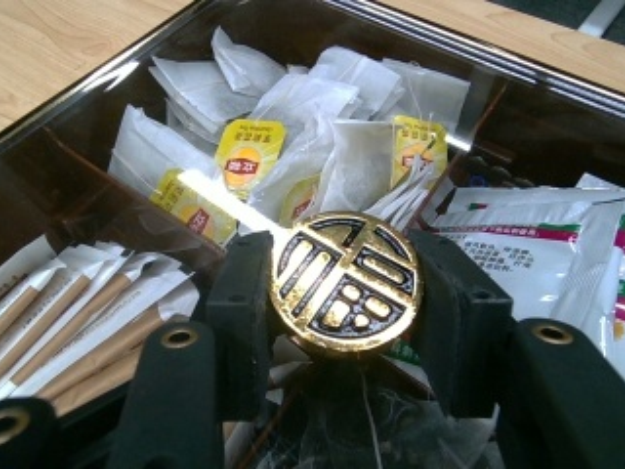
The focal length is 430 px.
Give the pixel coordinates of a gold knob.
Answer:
(344, 286)

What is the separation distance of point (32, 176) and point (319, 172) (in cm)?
10.3

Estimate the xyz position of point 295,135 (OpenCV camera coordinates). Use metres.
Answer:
(-0.006, -0.035, 0.152)

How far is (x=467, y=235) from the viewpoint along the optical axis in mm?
159

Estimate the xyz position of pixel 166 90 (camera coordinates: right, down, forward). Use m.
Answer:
(-0.060, -0.059, 0.172)

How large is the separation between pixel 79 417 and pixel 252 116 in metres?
0.13

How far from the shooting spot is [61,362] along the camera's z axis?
0.12 meters

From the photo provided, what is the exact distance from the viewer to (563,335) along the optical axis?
2.60 inches

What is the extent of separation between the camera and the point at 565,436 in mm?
50

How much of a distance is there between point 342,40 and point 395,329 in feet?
0.51

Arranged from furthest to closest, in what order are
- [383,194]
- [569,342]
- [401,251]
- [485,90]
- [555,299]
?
[485,90], [383,194], [555,299], [401,251], [569,342]

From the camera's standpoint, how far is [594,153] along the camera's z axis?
0.544 ft

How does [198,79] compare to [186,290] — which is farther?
[198,79]

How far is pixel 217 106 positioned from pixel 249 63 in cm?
3.3

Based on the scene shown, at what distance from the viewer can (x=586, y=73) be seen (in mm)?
258

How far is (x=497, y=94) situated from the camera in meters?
0.17

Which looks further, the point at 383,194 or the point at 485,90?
the point at 485,90

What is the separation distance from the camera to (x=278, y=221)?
0.14 m
